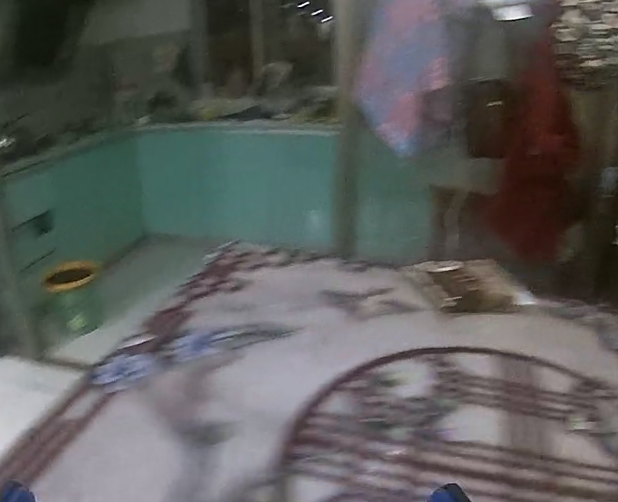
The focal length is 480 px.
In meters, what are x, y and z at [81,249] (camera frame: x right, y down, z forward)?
(-1.175, -0.041, 2.326)

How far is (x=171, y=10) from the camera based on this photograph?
2.962m

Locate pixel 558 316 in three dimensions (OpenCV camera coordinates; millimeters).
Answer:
(371, 76, 641)

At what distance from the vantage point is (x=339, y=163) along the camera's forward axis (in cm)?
119.8

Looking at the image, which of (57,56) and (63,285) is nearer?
(63,285)

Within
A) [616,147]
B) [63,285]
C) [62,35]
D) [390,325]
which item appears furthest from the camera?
[62,35]

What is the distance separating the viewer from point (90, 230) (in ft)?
7.831

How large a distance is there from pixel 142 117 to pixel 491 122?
95.45 inches

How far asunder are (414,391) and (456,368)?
7.2 centimetres

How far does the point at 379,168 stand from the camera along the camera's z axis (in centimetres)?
121.6

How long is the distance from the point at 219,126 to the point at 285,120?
0.375 meters

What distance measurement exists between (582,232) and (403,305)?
2.581ft

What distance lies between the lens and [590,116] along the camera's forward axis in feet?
3.319

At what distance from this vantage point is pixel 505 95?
3.287ft

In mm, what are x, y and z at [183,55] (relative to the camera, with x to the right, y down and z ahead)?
(-798, -1385, 3069)

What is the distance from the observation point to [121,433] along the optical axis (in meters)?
0.382

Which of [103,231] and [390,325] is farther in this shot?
[103,231]

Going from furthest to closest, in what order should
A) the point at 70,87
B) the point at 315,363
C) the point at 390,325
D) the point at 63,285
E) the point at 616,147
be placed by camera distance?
1. the point at 70,87
2. the point at 63,285
3. the point at 616,147
4. the point at 390,325
5. the point at 315,363

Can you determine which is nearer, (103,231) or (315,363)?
(315,363)

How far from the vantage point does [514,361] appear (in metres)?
0.524

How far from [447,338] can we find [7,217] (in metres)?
1.620

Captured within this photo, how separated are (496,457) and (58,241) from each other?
7.364 feet

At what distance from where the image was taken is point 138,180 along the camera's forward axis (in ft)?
9.307
